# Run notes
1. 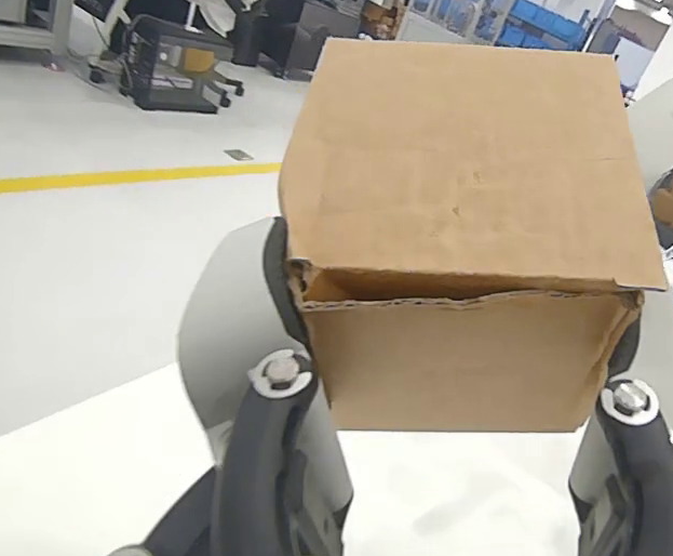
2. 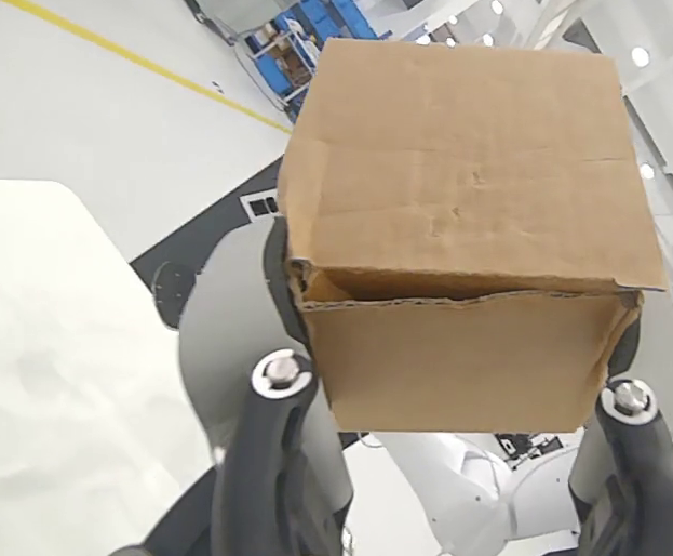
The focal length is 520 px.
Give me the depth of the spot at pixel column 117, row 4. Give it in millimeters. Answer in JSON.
{"result_mm": 3958}
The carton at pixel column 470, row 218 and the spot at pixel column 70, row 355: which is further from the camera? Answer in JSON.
{"result": "spot at pixel column 70, row 355"}
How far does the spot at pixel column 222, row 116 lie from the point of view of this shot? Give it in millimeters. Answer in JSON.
{"result_mm": 4579}
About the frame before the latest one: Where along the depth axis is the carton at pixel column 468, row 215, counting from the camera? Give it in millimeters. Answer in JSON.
{"result_mm": 101}
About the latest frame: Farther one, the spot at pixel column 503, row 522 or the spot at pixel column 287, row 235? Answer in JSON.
{"result": "spot at pixel column 503, row 522"}
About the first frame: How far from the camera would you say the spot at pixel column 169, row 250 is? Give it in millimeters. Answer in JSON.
{"result_mm": 2038}
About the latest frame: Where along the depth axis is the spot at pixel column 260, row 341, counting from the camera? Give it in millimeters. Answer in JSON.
{"result_mm": 98}
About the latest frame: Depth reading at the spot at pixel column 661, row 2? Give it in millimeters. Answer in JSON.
{"result_mm": 6593}
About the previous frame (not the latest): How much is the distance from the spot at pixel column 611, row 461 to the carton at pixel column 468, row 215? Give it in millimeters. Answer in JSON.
{"result_mm": 52}
